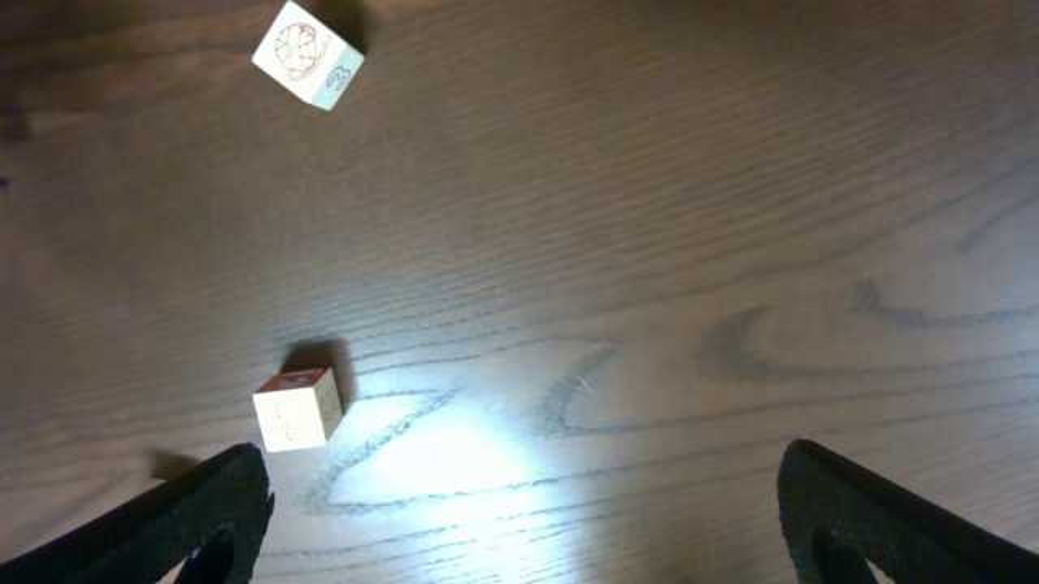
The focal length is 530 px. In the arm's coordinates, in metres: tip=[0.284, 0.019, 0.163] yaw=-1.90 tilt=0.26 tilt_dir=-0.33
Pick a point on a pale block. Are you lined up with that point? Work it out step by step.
Pale block: at (297, 404)
Where the gripper would land: (516, 301)
Error right in the picture ≈ -0.103 m
Error up in the picture ≈ -0.044 m
Picture right, in the arm's axes = (cos(yaw), sin(yaw)) = (cos(-1.90), sin(-1.90)) = (-0.323, -0.946)
Picture up, in the arm's axes = (-sin(yaw), cos(yaw)) = (0.946, -0.323)
Move = error right · picture right + error up · picture up = -0.103 · (-0.323, -0.946) + (-0.044) · (0.946, -0.323) = (-0.008, 0.112) m
Goal = tip + move = (0.284, 0.019) + (-0.008, 0.112) = (0.276, 0.131) m
Distance to move = √((-0.008)² + 0.112²) = 0.112 m
Lined up (within 0.02 m)? 0.112 ≥ 0.02, so no
